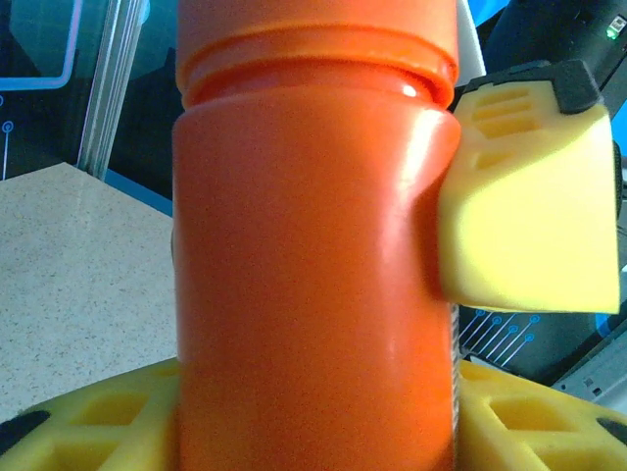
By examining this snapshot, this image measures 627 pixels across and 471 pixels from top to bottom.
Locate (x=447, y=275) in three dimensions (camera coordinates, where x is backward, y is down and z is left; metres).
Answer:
(-0.051, 0.005, -0.018)

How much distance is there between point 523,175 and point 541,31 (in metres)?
0.150

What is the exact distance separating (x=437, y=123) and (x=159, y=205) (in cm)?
73.7

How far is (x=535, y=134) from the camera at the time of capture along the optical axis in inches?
2.27

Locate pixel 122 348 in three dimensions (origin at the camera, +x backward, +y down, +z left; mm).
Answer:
(-426, 128, 214)

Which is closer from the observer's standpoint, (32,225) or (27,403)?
(27,403)

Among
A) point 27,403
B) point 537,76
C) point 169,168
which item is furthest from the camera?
point 169,168

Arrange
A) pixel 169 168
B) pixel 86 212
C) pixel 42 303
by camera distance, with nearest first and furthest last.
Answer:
1. pixel 42 303
2. pixel 86 212
3. pixel 169 168

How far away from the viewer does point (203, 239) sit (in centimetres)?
5.1

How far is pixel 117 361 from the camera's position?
410mm

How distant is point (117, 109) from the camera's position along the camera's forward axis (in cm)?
67.4

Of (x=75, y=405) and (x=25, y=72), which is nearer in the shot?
(x=75, y=405)

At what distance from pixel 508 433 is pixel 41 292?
51.7cm

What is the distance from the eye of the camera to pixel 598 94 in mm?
63

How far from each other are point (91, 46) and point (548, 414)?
2.424ft

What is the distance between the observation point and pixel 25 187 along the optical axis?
22.55 inches

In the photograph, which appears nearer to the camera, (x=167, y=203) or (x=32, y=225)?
(x=32, y=225)

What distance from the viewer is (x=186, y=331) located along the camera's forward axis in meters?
0.055

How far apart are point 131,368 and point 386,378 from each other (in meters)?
0.437

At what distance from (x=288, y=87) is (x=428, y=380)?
1.69 inches

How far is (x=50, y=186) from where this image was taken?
60.2 centimetres

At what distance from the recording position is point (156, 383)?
0.070 m

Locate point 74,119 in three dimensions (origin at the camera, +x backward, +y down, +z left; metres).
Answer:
(-0.643, -0.197, 0.406)
